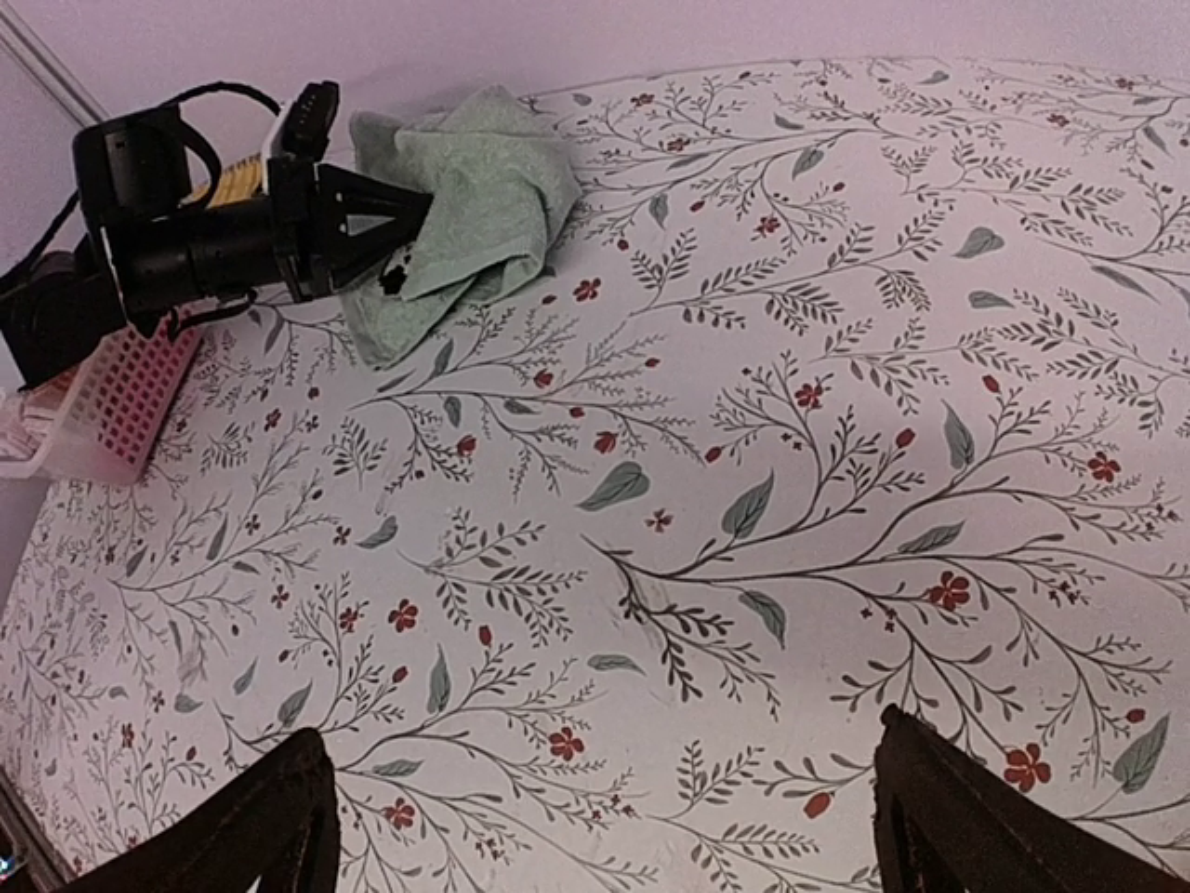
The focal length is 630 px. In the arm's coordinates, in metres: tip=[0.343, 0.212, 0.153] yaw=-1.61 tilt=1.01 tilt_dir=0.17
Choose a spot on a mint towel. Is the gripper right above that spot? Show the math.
Mint towel: at (480, 183)
Spot straight below the gripper: (733, 769)
Offset right in the picture ≈ -0.106 m
Offset up in the picture ≈ 0.326 m
Picture right, in the arm's axes = (cos(yaw), sin(yaw)) = (cos(-1.61), sin(-1.61)) = (-0.039, -0.999)
Picture up, in the arm's axes = (-sin(yaw), cos(yaw)) = (0.999, -0.039)
Move = offset right * picture right + offset up * picture up = -0.106 * (-0.039, -0.999) + 0.326 * (0.999, -0.039) = (0.330, 0.093) m
Goal = tip + move = (0.343, 0.212) + (0.330, 0.093) = (0.673, 0.305) m
Distance to move = sqrt(0.330^2 + 0.093^2) = 0.343 m
Lined up (within 0.02 m)? 0.343 >= 0.02, so no
